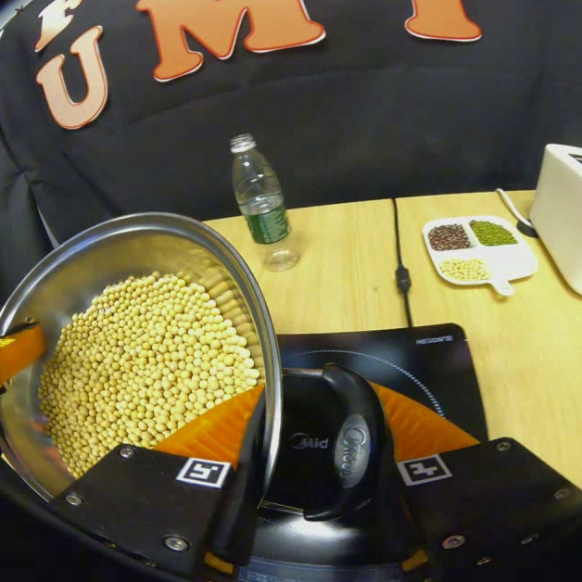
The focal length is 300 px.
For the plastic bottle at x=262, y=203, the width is 6.4 centimetres.
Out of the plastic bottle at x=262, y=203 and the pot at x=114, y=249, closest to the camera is the pot.
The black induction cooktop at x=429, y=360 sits 23.6 centimetres from the camera.
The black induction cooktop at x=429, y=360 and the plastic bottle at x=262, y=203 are 29.9 centimetres apart.
